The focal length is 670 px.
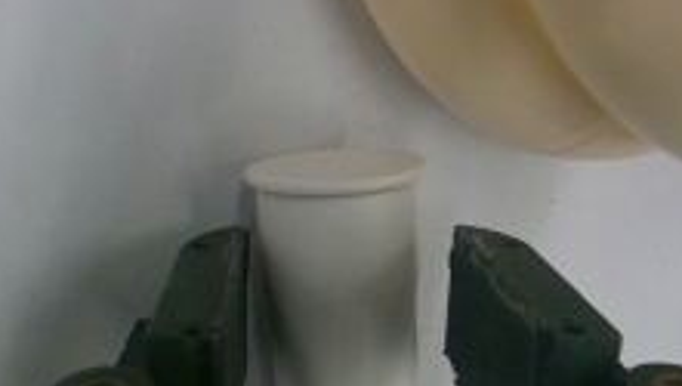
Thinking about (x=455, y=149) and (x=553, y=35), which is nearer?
(x=553, y=35)

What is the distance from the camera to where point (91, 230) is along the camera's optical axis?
0.096m

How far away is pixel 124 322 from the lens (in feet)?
0.329

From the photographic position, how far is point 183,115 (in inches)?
3.97

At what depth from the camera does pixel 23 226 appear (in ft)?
0.299

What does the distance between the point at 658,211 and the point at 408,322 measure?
3.81 inches

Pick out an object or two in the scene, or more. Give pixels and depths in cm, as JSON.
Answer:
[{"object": "white capped tube", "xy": [347, 335], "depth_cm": 8.4}]

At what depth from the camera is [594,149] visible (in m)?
0.107

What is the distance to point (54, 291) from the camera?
9.4 cm

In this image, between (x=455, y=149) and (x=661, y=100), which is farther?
(x=455, y=149)

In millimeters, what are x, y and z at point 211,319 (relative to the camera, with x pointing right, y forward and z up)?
(-13, 67, -13)

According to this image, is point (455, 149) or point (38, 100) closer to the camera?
point (38, 100)

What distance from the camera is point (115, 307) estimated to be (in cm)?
9.9

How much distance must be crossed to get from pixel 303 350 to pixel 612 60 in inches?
2.15

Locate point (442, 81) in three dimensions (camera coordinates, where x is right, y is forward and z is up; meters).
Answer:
(0.015, 0.102, 0.016)

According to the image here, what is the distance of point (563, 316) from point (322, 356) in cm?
3.4

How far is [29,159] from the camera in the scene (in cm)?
9.1

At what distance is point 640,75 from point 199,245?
0.057m
